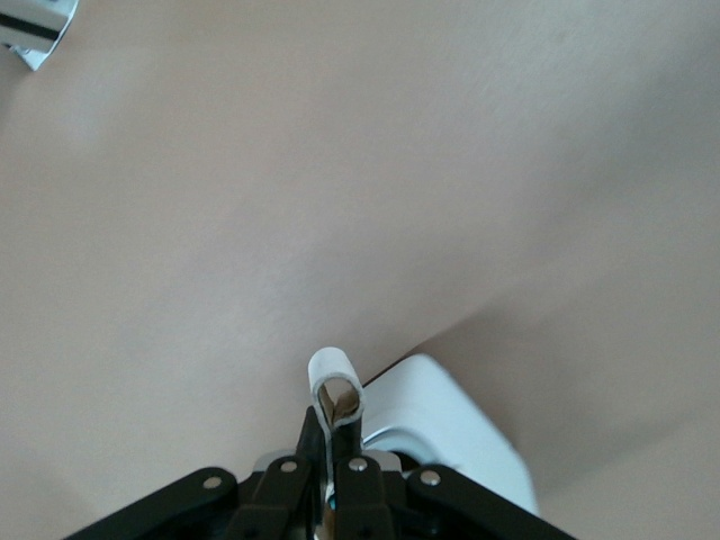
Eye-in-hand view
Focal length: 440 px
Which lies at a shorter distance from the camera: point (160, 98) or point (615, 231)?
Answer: point (615, 231)
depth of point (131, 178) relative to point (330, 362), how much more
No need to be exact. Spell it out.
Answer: seven inches
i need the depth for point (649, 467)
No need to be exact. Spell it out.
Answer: thirteen inches
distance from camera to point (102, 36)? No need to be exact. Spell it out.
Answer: thirteen inches
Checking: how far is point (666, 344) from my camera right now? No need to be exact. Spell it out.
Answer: twelve inches
